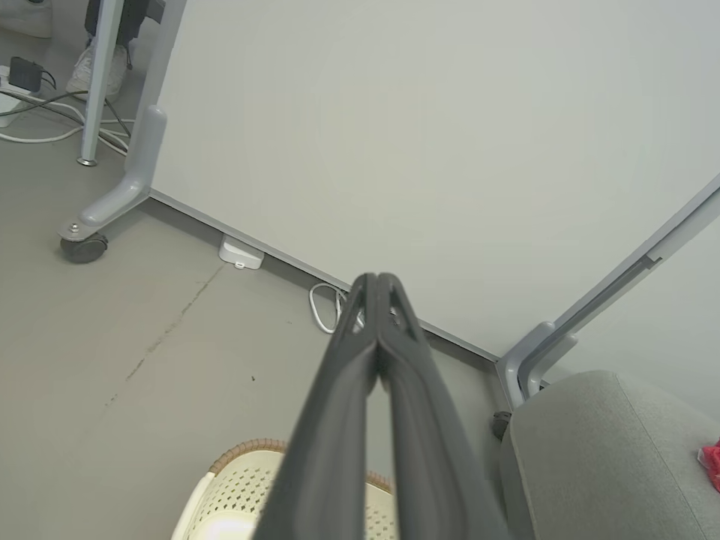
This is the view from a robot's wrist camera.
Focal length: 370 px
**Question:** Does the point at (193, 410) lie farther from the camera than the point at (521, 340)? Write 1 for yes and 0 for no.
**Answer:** 0

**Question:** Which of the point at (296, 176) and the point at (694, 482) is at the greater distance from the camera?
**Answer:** The point at (296, 176)

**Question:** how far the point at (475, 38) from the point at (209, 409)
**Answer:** 71.7 centimeters

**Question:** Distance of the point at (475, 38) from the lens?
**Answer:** 55.9 centimeters

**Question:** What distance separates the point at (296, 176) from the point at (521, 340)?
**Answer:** 66.9 centimeters

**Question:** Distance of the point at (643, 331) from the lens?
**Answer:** 84.6 centimeters

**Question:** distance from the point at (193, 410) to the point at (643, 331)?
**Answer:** 98.6 centimeters

